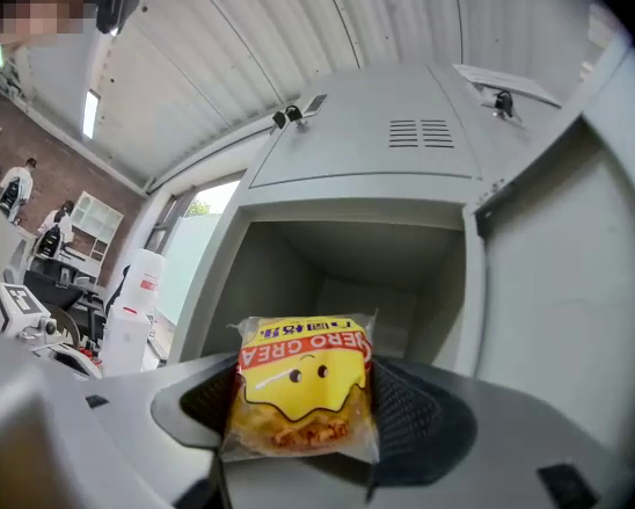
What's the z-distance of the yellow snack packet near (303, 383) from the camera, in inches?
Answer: Estimated at 2.4 in.
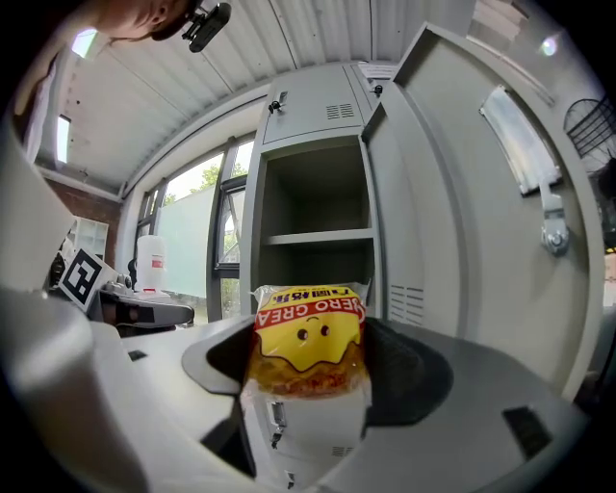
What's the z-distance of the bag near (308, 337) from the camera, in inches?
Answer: Estimated at 2.6 in.
